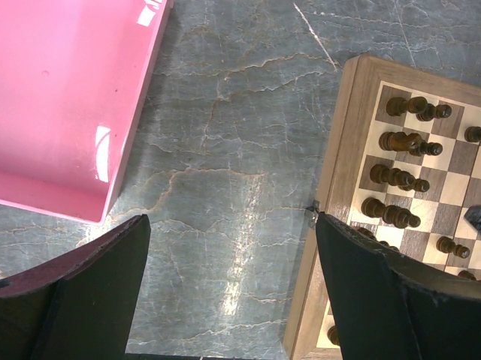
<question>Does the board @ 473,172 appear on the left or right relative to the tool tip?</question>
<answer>right</answer>
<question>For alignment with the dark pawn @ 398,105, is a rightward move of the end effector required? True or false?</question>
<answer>true</answer>
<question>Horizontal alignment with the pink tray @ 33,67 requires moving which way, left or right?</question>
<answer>left</answer>
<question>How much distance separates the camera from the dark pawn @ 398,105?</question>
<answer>27.9 cm</answer>
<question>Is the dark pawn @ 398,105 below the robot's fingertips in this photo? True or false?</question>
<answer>false</answer>
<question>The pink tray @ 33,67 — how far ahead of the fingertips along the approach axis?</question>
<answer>13.6 cm</answer>
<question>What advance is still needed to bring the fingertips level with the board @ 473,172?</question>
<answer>12.4 cm</answer>
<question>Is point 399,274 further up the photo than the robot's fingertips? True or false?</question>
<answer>false</answer>
